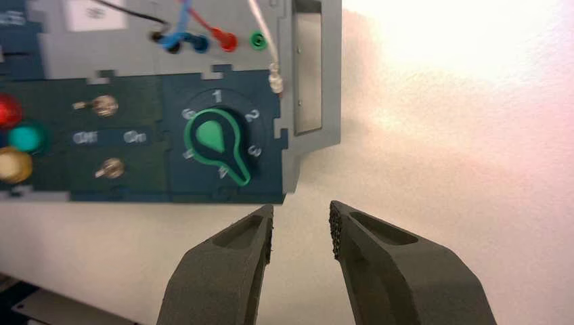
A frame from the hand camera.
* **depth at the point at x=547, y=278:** 31.0 cm
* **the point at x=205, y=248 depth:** 8.5 cm
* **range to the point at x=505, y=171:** 29.3 cm
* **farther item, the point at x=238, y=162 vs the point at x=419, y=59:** the point at x=419, y=59
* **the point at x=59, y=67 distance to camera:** 23.8 cm
